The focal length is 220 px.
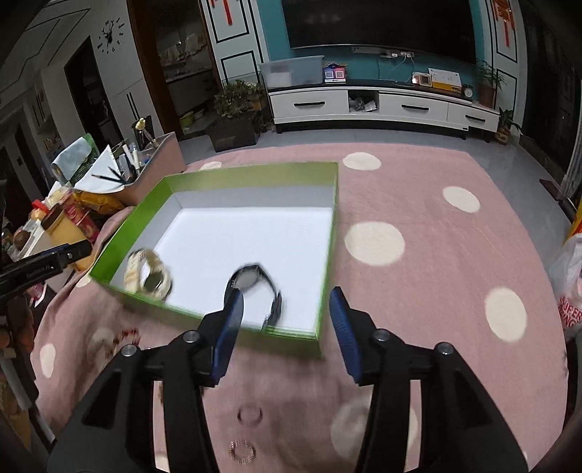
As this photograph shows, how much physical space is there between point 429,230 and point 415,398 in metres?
0.202

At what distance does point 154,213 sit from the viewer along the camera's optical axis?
306mm

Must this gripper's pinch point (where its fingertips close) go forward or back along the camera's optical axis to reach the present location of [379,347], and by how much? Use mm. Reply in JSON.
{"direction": "back", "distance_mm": 60}

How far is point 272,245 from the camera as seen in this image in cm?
27.6

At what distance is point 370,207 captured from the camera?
29.7cm

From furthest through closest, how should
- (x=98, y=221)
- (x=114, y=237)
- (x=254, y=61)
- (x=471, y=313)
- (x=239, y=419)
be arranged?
1. (x=254, y=61)
2. (x=98, y=221)
3. (x=114, y=237)
4. (x=471, y=313)
5. (x=239, y=419)

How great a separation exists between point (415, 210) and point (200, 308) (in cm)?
30.3

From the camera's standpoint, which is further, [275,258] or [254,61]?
[254,61]

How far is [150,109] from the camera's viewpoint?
76.53 inches

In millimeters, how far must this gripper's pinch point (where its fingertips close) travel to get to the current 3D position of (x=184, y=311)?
78

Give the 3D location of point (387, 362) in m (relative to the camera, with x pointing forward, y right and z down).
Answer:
(0.061, 0.033, 0.042)

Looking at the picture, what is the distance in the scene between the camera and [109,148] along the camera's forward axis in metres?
0.408

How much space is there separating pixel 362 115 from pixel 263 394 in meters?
1.804

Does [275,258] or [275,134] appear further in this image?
[275,134]

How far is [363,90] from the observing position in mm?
1391

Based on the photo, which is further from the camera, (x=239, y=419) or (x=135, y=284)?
(x=135, y=284)

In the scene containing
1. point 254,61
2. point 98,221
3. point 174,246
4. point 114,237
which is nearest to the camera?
point 114,237

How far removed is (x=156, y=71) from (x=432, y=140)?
2910 mm

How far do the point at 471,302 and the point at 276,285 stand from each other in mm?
217

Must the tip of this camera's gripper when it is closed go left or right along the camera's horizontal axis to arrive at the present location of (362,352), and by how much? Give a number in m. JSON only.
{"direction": "right", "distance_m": 0.026}

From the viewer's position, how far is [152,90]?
1774 mm

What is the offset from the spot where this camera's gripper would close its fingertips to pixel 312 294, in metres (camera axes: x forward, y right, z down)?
(0.090, 0.024, 0.021)

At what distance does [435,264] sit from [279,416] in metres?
0.223

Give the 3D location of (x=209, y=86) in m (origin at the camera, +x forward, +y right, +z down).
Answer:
(2.987, -1.311, -2.511)

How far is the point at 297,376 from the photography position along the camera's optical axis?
16.5 centimetres

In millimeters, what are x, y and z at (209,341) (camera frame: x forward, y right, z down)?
(76, -30, 40)

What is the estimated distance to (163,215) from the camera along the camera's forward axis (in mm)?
329
